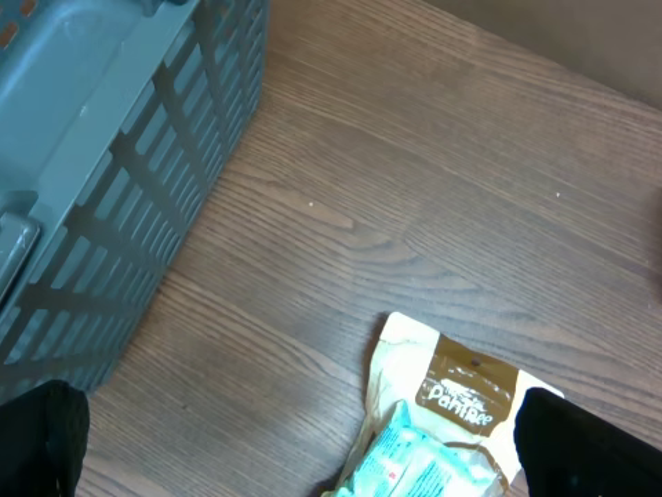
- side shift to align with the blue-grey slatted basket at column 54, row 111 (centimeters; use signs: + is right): -22.9
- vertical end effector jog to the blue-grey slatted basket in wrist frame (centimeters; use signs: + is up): +0.5
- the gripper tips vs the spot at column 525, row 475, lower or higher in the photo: higher
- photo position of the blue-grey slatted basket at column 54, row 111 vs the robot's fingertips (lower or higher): higher
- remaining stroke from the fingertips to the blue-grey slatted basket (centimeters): 36.3
